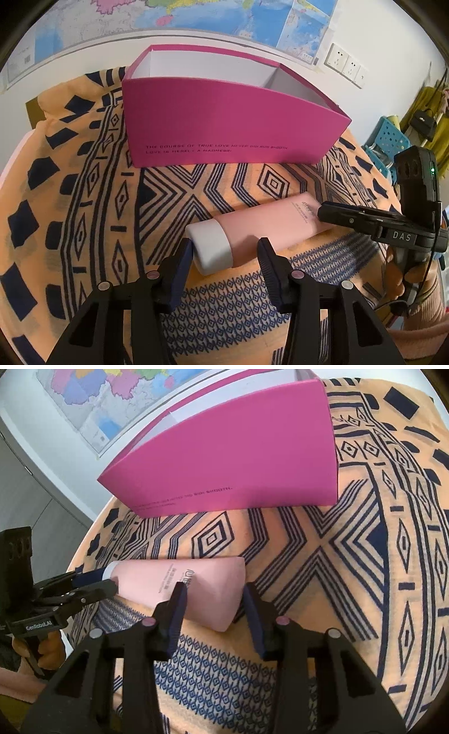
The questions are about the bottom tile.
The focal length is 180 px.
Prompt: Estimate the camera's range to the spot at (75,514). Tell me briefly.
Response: The depth of the spot at (75,514) is 101.9 cm.

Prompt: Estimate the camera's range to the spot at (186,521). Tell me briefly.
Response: The depth of the spot at (186,521) is 21.6 cm.

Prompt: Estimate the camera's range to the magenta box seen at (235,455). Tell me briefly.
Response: The depth of the magenta box seen at (235,455) is 12.1 cm.

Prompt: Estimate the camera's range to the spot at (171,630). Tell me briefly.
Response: The depth of the spot at (171,630) is 7.7 cm.

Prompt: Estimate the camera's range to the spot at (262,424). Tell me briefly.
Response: The depth of the spot at (262,424) is 9.1 cm.

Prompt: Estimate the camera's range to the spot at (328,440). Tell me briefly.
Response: The depth of the spot at (328,440) is 8.4 cm.

